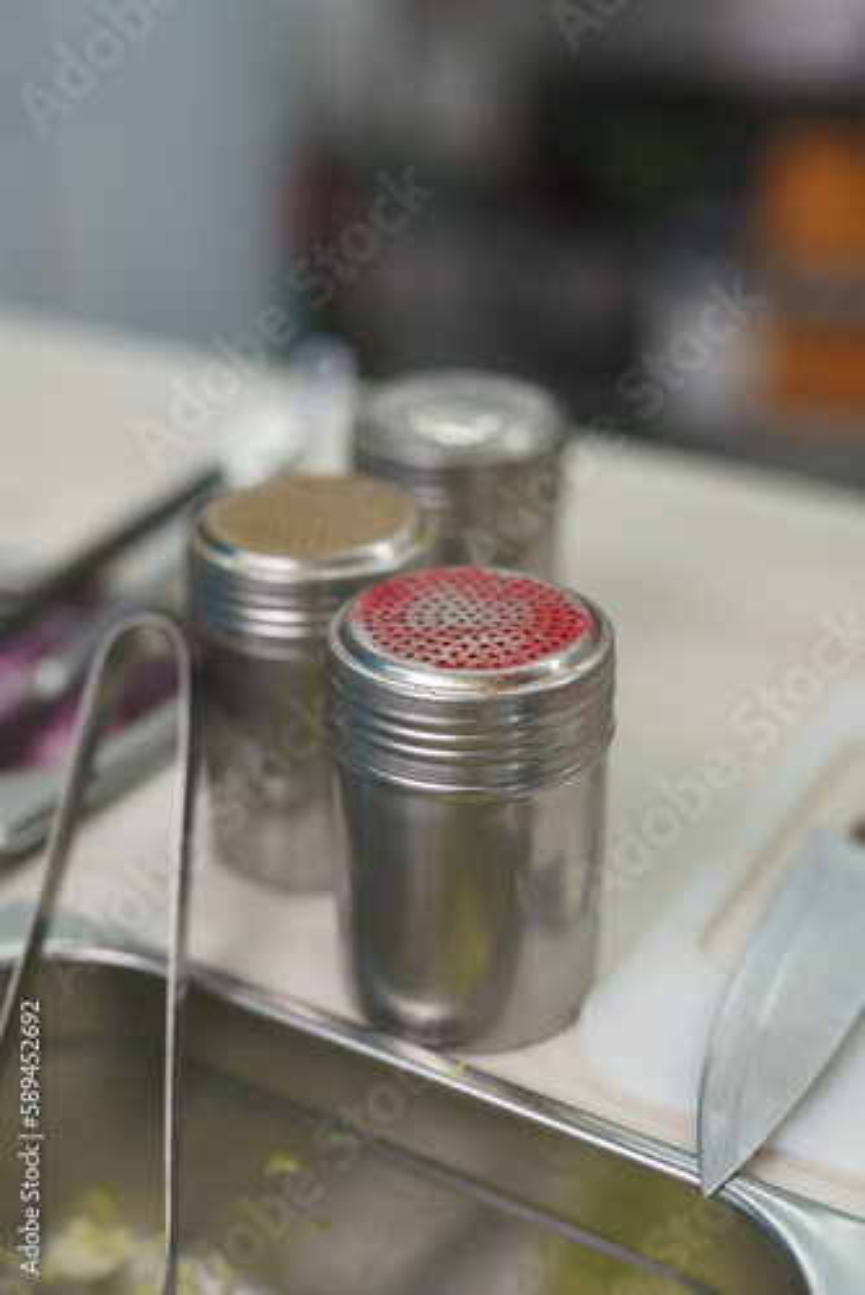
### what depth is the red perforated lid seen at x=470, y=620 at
Estimated at 58.0 centimeters.

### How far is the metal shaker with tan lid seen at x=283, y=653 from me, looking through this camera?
Somewhere near 62.7 centimeters.

